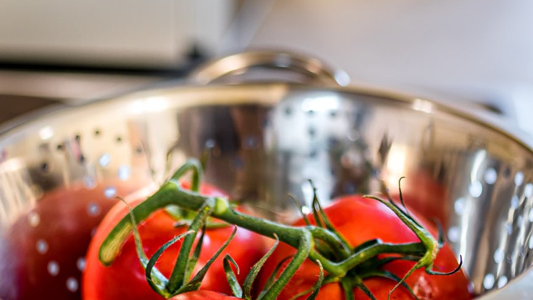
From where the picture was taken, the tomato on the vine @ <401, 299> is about 18 inches away.
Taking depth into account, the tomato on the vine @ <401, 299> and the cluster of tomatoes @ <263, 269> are 2 inches apart.
